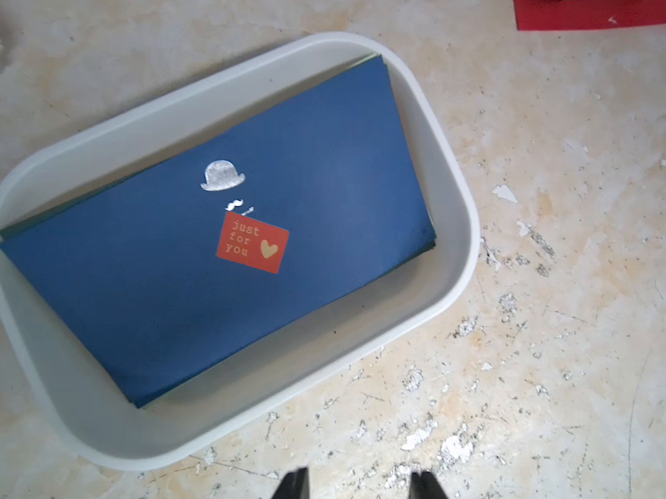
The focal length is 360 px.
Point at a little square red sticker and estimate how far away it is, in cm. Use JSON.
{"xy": [254, 242], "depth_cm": 20.7}
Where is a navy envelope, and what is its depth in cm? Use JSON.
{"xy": [163, 306], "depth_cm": 20.2}
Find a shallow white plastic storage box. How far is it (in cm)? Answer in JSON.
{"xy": [60, 366], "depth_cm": 18.3}
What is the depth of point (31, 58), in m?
0.249
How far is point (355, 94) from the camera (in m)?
0.197
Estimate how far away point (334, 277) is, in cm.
22.7
